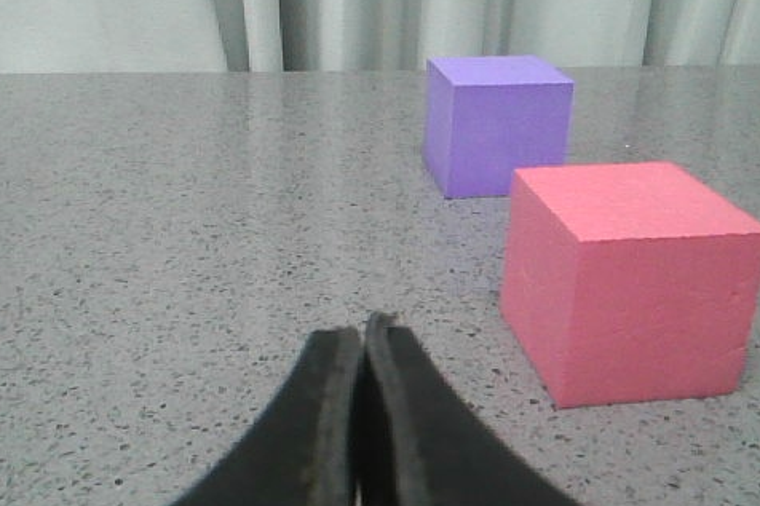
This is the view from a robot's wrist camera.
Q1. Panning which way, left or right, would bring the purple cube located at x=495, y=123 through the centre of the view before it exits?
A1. right

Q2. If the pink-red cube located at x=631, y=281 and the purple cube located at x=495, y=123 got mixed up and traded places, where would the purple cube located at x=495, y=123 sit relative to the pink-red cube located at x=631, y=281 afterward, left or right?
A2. right

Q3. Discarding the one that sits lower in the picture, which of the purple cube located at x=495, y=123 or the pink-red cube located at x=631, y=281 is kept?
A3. the purple cube

